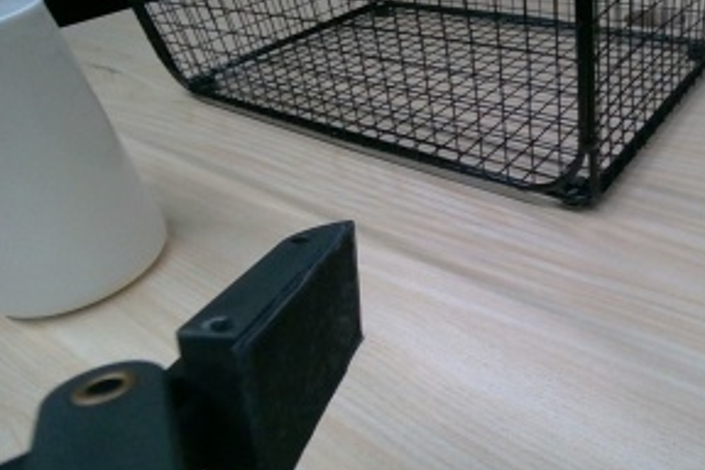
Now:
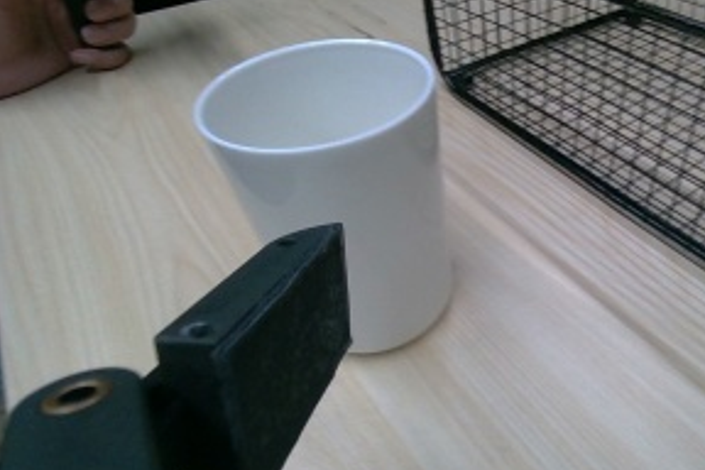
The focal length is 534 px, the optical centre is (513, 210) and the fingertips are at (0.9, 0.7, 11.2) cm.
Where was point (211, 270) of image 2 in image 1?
out of view
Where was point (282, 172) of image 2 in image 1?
out of view
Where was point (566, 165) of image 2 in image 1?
[304, 124]
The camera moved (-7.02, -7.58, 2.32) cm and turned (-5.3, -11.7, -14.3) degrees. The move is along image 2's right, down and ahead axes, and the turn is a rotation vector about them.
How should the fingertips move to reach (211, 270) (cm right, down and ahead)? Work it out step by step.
Match in image 1: out of view, so can't triangulate
Depth ≈ 24.7 cm
Right of the camera = (x - centre x) × depth / focal length = (211 - 513) × 24.7 / 534 = -14.0 cm
Down from the camera = (y - centre y) × depth / focal length = (270 - 210) × 24.7 / 534 = 2.8 cm
From the fingertips = (right, down, depth) - fingertips = (-14.0, 2.8, 24.7) - (0.9, 0.7, 11.2) = (-14.9, 2.1, 13.5) cm
If I closed now, would that point be between the fingertips? no
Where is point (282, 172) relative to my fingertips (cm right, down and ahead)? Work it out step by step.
Match in image 1: out of view, so can't triangulate
Depth ≈ 14.5 cm
Right of the camera = (x - centre x) × depth / focal length = (282 - 513) × 14.5 / 534 = -6.3 cm
Down from the camera = (y - centre y) × depth / focal length = (172 - 210) × 14.5 / 534 = -1.0 cm
From the fingertips = (right, down, depth) - fingertips = (-6.3, -1.0, 14.5) - (0.9, 0.7, 11.2) = (-7.2, -1.7, 3.3) cm
If I closed now, would that point be between the fingertips? no
